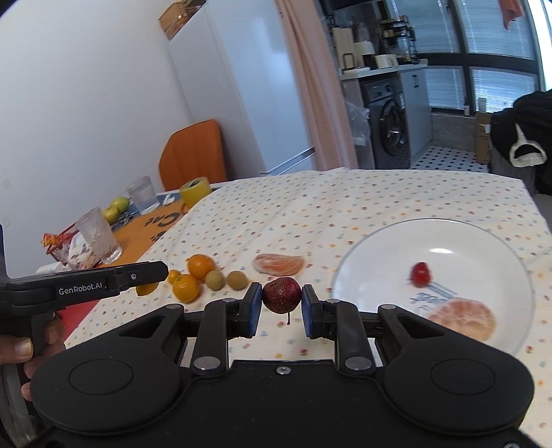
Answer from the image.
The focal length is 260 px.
Range to pixel (284, 169) (centimetres)? Tell me briefly.
Answer: Its depth is about 118.8 cm.
So how far away from us is pixel (484, 164) in this picture (centimetres)? Tell me briefly.
Answer: It's roughly 173.2 cm from the lens.
Say the depth of pixel (420, 31). Measure in centimetres. Tell me briefly.
Answer: Close to 177.6 cm.
Depth of pixel (245, 403) from the viewer (centimetres)? Tell me briefly.
Answer: Around 4.4 cm.
Is it the case that pixel (93, 107) is closer to the camera than pixel (138, 230)? True or false?
Answer: false
